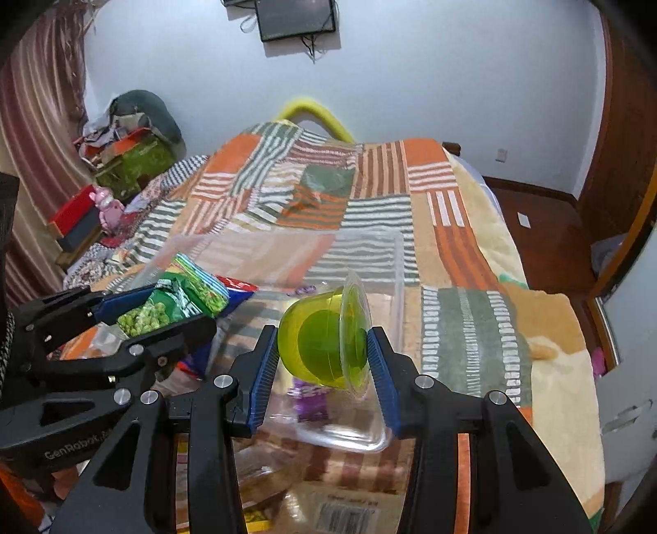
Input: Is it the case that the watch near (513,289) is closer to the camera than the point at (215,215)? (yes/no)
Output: not found
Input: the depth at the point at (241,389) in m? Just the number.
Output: 0.075
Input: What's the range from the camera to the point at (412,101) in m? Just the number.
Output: 1.112
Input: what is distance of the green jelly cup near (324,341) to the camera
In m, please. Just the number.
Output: 0.094
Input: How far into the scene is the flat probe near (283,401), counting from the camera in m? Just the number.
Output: not in the image
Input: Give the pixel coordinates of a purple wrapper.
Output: (310,397)
